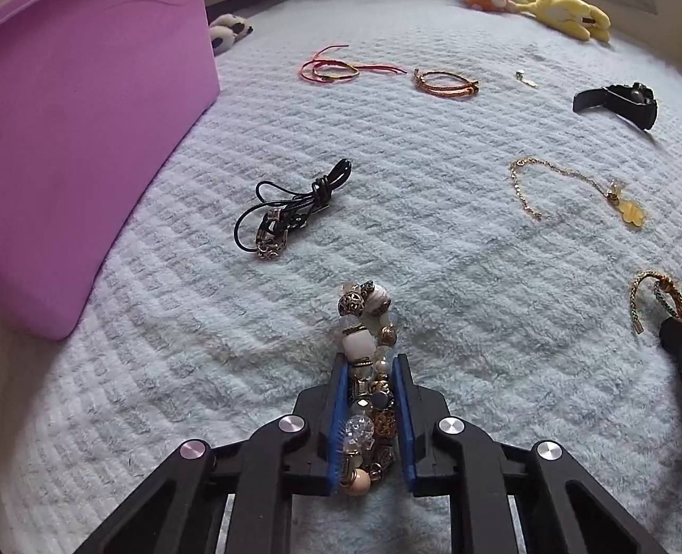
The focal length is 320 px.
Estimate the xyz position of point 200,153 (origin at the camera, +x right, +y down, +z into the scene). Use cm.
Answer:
(-11.6, -10.0, 23.1)

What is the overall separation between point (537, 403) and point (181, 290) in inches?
6.90

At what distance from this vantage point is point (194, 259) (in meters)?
0.167

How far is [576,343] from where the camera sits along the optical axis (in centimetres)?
11.2

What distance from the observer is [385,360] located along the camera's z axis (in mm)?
119

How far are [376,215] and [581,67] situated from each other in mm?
448

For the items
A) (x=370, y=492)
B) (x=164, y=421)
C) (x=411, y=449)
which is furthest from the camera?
(x=164, y=421)

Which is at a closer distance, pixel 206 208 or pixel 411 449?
pixel 411 449

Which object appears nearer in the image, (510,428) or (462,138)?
(510,428)

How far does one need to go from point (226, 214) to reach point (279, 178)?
0.040 metres

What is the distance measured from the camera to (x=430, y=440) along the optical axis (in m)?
0.070

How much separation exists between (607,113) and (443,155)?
22.9 cm

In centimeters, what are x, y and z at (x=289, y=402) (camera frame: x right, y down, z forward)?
(-2.1, 4.9, 11.8)

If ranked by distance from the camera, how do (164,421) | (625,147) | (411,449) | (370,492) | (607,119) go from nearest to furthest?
(411,449) < (370,492) < (164,421) < (625,147) < (607,119)

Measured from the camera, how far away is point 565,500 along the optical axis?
0.136ft

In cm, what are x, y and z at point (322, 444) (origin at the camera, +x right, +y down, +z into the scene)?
(-0.5, 4.1, 7.1)

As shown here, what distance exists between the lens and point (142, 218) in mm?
197

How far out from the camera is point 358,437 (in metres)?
0.095

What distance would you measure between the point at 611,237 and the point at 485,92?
182 millimetres

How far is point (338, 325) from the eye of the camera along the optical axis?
0.438 feet

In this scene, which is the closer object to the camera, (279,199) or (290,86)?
(279,199)

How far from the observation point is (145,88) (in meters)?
0.177

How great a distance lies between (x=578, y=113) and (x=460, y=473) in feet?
1.047
